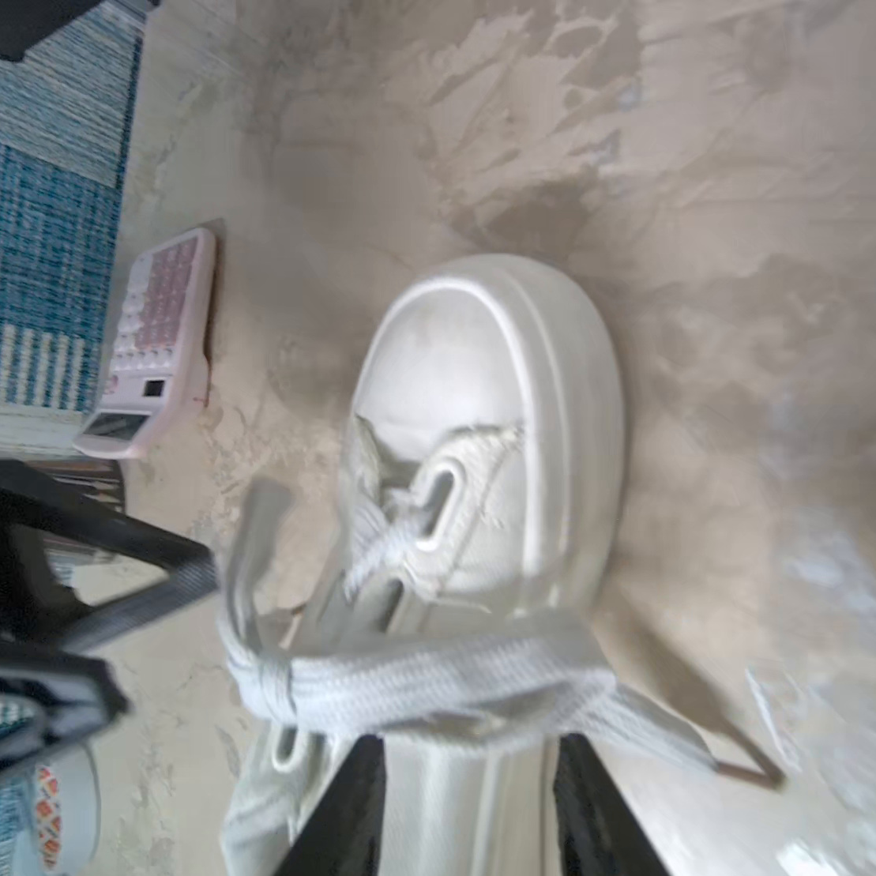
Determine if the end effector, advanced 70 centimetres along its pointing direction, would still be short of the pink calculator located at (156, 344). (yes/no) no
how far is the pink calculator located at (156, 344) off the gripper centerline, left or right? left by 201 millimetres
